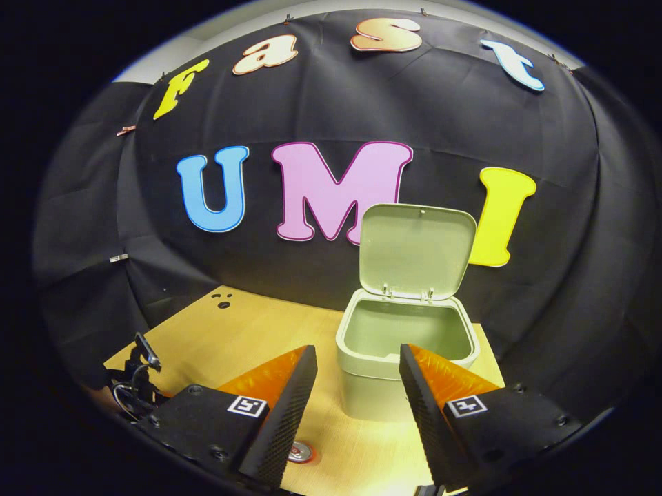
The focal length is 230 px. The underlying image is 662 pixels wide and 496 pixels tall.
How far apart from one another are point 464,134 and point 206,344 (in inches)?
37.32

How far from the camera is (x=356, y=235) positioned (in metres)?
0.555

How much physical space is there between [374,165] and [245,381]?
1.620 feet

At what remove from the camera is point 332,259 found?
0.619m

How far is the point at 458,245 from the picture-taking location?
1.023 ft

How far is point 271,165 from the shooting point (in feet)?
1.737

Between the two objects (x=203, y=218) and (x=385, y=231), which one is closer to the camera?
(x=385, y=231)

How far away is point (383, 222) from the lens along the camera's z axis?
33.8 centimetres

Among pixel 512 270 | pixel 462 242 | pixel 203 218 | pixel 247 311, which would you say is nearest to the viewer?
pixel 462 242

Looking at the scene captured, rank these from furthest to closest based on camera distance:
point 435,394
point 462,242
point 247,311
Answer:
point 247,311 > point 462,242 > point 435,394

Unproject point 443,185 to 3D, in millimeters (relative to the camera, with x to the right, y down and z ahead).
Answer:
(248, -163, 437)

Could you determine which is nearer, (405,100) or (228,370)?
(405,100)

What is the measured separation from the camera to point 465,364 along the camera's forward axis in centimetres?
19.8

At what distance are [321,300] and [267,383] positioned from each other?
2.185 ft

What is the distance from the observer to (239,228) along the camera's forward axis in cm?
65.8

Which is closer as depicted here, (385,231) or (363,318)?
(385,231)

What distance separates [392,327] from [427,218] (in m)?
0.270

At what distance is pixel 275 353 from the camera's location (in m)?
0.548

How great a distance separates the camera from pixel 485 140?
35.6 cm

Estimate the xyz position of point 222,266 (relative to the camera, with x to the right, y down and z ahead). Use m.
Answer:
(-0.422, 0.075, 0.786)

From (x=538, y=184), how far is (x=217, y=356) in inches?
39.64

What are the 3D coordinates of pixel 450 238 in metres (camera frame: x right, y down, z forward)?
(0.185, -0.018, 0.312)

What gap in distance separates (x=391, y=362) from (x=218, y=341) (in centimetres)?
58.1
